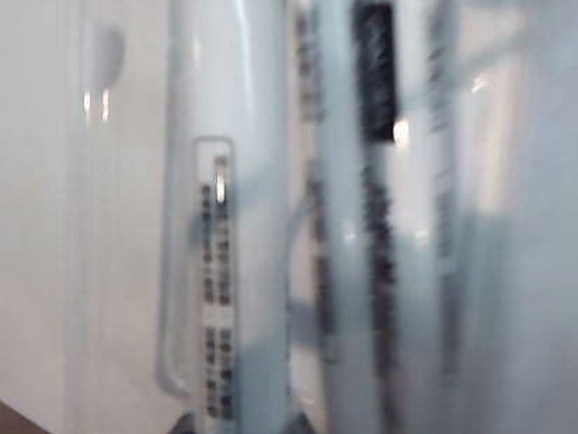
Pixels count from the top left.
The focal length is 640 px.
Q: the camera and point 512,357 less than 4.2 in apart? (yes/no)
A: no
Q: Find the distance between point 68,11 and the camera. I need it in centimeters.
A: 18.6 cm
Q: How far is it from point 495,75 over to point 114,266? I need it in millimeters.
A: 122 mm
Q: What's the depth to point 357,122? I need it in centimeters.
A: 13.0 cm
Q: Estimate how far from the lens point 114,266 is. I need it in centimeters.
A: 19.4 cm
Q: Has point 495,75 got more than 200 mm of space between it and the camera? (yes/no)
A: no
